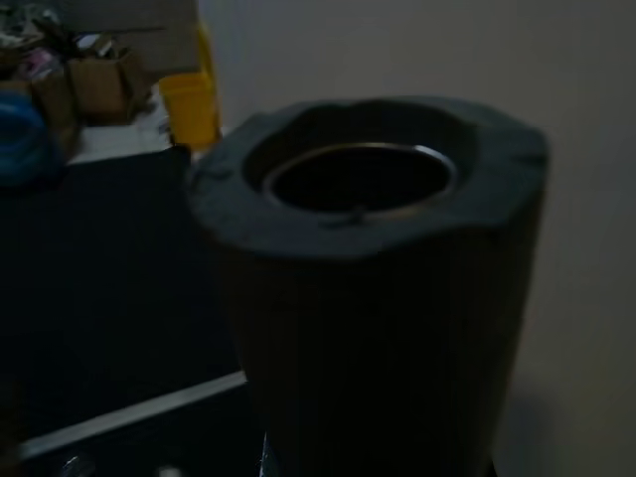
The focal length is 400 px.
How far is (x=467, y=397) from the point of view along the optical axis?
3.11 inches

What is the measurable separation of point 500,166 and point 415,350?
4.0 centimetres

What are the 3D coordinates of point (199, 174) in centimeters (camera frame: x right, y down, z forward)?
(-2.3, -1.1, 7.6)

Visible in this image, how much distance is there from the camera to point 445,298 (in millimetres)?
67

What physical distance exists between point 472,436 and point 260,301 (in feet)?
0.189

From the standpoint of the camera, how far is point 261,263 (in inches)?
2.38

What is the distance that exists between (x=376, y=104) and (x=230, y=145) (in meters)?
0.037

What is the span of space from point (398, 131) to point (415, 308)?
4.4 cm

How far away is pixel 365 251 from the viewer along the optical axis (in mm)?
60

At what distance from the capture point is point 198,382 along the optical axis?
2.734 feet

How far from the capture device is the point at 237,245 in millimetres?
61

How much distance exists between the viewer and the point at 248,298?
6.6 cm

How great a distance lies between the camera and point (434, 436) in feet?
0.268

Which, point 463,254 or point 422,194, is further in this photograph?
point 422,194

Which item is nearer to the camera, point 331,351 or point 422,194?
point 331,351

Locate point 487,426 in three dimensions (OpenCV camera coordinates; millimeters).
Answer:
(38, 43, 90)

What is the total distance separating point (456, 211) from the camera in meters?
0.066

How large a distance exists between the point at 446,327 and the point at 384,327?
1.2 centimetres

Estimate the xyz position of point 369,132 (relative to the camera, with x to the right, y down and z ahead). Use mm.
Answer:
(12, -23, 93)
